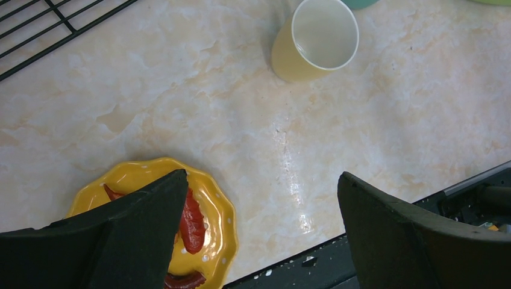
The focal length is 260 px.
### If the red sausage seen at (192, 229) tows the yellow mug behind it, which way is the pair heading in the image, left or right?
left

### To close the gap between the yellow mug and the red sausage by moving only the yellow mug, which way should the arm slide it in the image, left or right?
left

